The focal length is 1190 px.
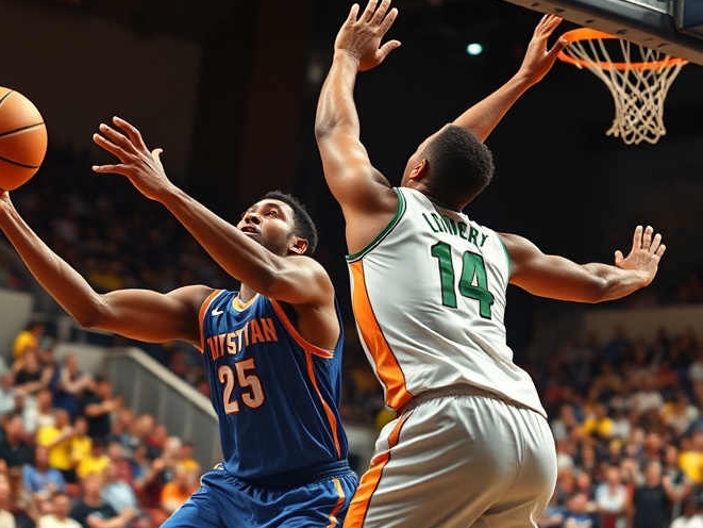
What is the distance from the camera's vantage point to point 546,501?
12.3ft

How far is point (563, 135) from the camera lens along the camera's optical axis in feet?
79.8

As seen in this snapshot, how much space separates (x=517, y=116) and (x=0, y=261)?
11.1 meters

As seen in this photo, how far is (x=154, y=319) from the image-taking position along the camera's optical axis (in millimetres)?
4612

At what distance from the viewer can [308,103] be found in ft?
73.7

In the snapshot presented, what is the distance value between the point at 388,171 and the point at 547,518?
9.65 m

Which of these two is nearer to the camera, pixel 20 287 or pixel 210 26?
pixel 20 287

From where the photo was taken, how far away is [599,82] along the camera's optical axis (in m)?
23.7

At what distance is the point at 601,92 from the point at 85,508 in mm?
15386

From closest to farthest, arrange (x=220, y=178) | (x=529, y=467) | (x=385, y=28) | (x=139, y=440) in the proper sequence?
(x=529, y=467), (x=385, y=28), (x=139, y=440), (x=220, y=178)

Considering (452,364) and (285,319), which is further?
(285,319)

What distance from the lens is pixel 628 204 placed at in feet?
78.0

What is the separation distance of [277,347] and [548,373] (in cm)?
1765

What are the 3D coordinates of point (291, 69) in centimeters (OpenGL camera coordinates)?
(-112, 363, -2229)

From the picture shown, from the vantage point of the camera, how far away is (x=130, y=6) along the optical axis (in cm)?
2200

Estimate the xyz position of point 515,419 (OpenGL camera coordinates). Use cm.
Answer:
(49, -47, -360)

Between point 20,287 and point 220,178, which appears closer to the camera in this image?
point 20,287

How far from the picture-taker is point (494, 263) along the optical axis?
3943 millimetres

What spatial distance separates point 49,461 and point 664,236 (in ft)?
47.6

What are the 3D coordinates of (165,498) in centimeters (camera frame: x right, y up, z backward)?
(-204, -256, -1300)

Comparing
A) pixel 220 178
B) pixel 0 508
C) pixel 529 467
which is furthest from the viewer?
pixel 220 178

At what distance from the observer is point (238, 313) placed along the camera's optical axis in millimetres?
4575

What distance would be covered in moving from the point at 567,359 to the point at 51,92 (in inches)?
413
